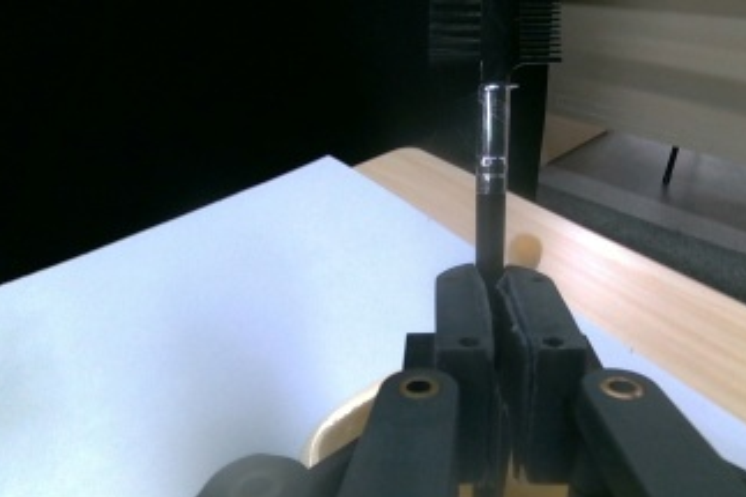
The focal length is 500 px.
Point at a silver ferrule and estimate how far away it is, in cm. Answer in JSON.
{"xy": [495, 91], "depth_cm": 10.8}
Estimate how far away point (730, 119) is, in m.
1.21
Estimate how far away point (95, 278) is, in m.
0.41
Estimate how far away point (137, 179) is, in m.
0.78
